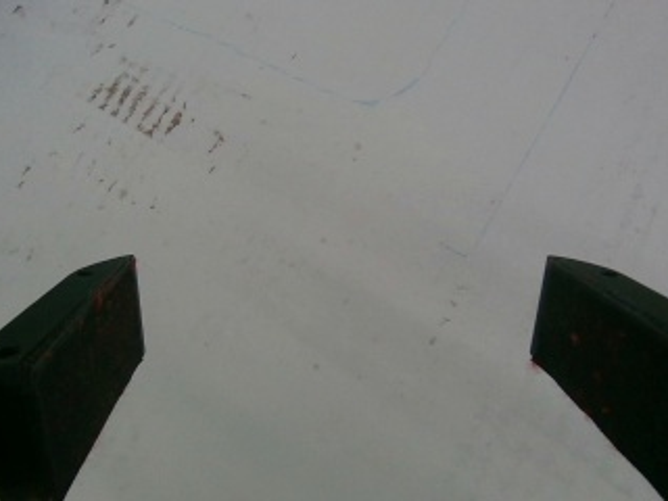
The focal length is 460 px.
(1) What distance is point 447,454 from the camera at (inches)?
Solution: 9.0 inches
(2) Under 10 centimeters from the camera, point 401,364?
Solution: No
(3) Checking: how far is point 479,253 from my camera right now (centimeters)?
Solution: 25.9 centimeters
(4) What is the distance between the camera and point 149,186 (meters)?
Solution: 0.293 meters
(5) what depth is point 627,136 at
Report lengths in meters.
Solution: 0.272 meters
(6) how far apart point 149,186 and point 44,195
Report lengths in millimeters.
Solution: 79 millimeters
